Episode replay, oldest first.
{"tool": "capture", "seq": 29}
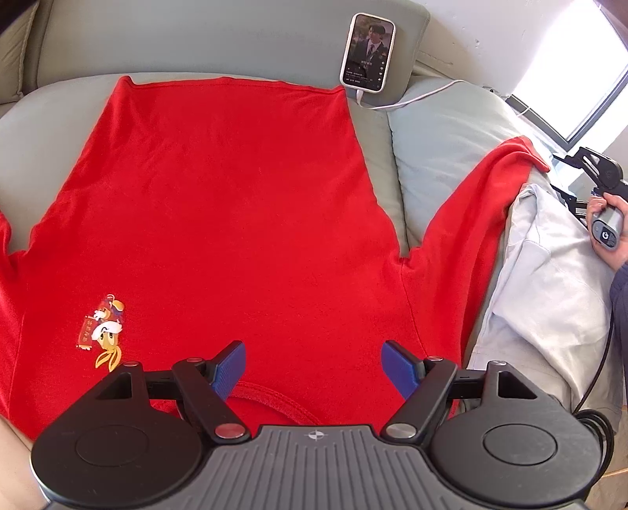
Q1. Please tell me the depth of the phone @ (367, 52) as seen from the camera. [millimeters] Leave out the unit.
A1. 403

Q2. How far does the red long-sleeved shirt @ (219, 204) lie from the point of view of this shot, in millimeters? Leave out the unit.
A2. 260

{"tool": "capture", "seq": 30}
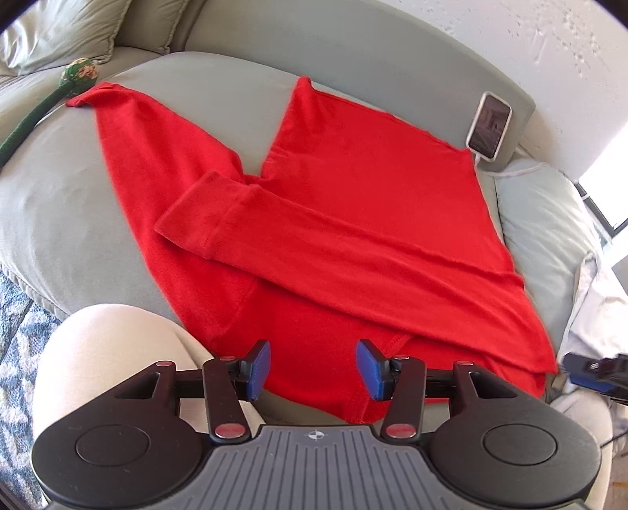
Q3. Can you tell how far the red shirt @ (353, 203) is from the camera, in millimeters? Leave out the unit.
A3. 323

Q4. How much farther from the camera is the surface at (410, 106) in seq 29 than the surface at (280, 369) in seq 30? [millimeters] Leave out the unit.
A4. 253

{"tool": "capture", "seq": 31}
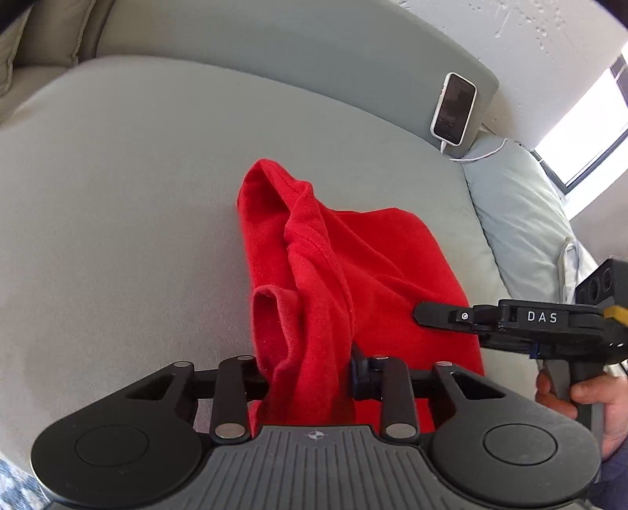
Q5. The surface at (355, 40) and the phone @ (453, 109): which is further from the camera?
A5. phone @ (453, 109)

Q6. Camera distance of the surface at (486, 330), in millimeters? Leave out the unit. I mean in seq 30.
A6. 256

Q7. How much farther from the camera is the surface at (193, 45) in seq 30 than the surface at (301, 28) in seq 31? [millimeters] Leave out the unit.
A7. 125

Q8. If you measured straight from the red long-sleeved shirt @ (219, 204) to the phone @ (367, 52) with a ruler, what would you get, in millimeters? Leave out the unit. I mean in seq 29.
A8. 403

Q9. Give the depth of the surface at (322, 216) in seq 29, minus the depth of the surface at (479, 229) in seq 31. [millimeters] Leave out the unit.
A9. -148

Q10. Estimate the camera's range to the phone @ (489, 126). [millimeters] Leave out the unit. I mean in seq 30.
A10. 520

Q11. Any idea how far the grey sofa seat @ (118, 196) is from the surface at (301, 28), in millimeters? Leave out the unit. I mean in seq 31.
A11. 455

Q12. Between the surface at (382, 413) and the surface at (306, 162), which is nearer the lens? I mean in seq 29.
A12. surface at (382, 413)

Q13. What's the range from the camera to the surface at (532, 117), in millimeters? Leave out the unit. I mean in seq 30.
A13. 566

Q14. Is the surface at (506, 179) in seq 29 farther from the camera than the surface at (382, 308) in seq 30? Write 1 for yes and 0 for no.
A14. 1

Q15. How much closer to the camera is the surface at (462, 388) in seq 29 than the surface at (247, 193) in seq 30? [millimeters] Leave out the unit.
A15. 146

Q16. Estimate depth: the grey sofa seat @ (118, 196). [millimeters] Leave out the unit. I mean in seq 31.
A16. 197

